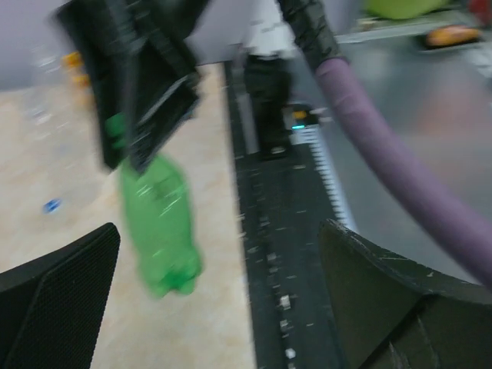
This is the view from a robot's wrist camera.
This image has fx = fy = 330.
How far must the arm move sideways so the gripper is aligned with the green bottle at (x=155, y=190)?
5cm left or so.

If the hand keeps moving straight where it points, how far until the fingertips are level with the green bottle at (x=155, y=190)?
The green bottle at (x=155, y=190) is 8cm ahead.

